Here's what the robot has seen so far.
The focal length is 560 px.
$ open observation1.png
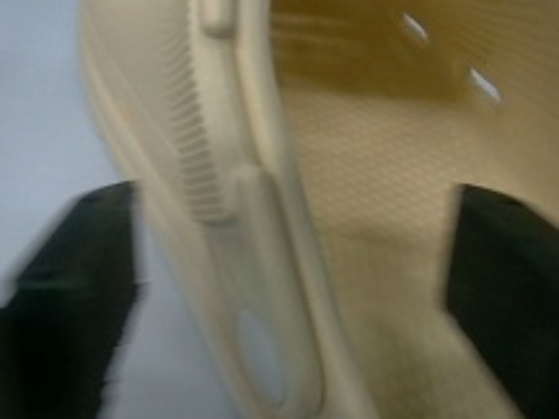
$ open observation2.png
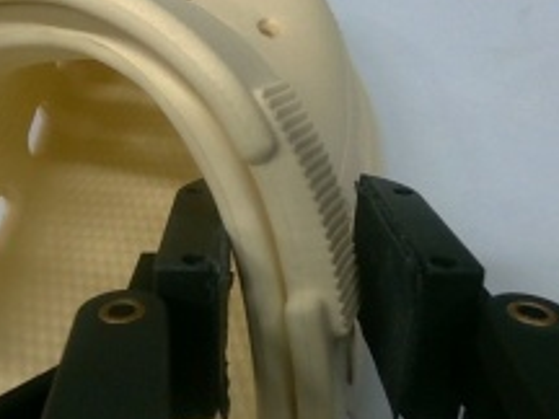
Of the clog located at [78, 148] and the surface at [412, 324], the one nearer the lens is the surface at [412, 324].
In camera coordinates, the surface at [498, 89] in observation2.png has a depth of eight inches.
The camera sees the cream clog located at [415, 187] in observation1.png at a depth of six inches.
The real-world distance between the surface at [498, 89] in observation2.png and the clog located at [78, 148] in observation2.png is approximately six inches.
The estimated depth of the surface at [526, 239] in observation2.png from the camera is seven inches.
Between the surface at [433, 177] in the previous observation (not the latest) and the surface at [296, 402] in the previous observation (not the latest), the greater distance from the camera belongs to the surface at [433, 177] in the previous observation (not the latest).
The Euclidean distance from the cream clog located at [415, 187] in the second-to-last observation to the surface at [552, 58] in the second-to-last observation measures two inches.
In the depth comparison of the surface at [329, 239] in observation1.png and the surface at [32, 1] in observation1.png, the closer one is the surface at [329, 239] in observation1.png.
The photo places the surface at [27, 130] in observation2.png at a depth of six inches.
